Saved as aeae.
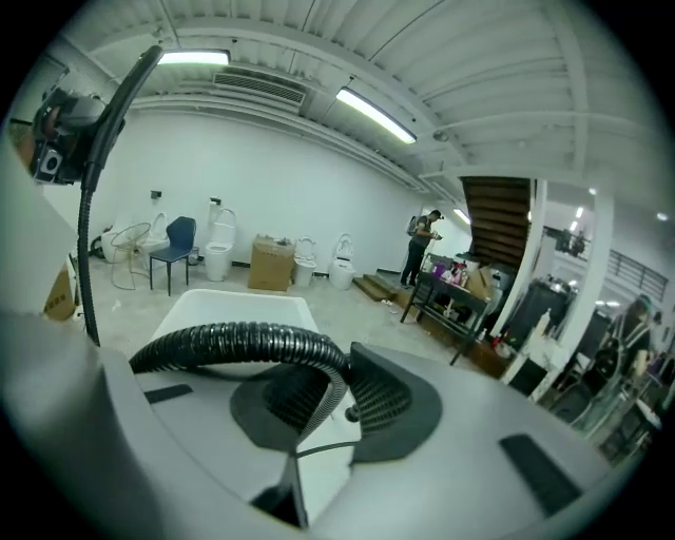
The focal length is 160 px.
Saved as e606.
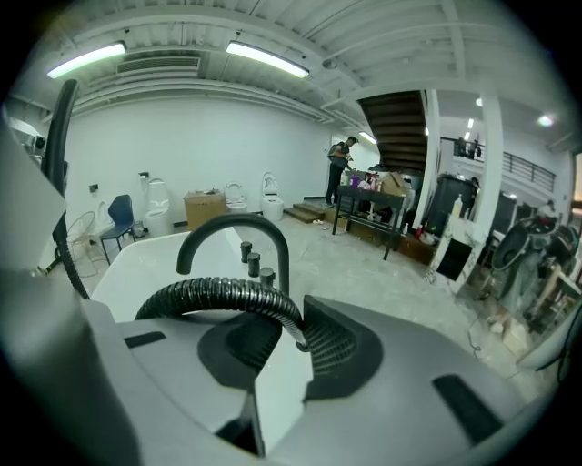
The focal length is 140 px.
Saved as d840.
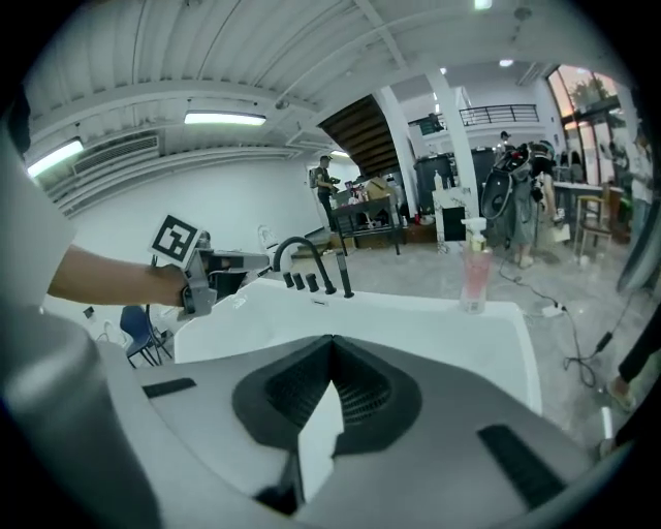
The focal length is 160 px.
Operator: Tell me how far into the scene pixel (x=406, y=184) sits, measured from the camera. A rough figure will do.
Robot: approximately 2.3 m
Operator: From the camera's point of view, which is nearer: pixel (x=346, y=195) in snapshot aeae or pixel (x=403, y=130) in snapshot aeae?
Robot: pixel (x=403, y=130) in snapshot aeae
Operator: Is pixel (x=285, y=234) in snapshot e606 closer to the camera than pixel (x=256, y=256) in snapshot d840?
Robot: no
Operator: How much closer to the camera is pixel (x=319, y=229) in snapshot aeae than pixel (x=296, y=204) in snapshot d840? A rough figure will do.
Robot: 1.0 m
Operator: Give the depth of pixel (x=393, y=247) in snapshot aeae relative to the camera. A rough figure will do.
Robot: approximately 3.9 m
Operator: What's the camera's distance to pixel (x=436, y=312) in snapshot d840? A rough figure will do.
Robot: approximately 0.4 m
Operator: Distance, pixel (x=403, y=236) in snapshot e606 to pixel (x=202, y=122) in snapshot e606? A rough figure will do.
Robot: approximately 3.9 m
